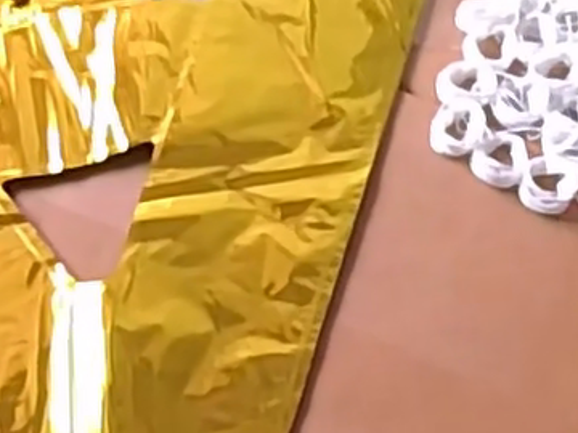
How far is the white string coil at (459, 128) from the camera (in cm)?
49.5
